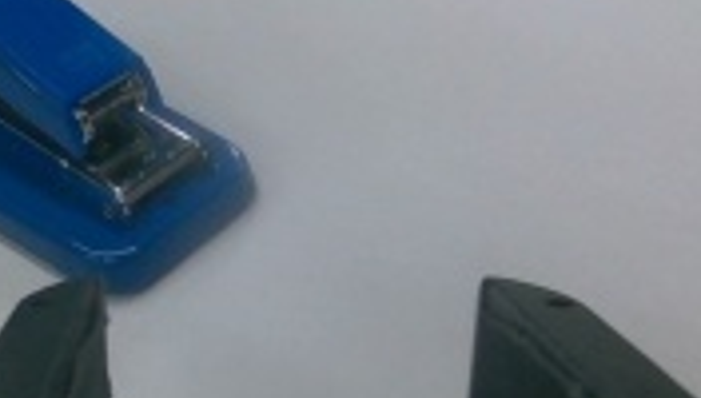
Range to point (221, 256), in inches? Around 7.6 in.
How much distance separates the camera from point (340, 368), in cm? About 17.0 cm.
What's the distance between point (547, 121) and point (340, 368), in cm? Best guess: 9.3 cm.
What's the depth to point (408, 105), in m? It's 0.234 m away.
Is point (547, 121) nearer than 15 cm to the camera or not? no
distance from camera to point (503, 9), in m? The camera is 0.268 m from point (503, 9).
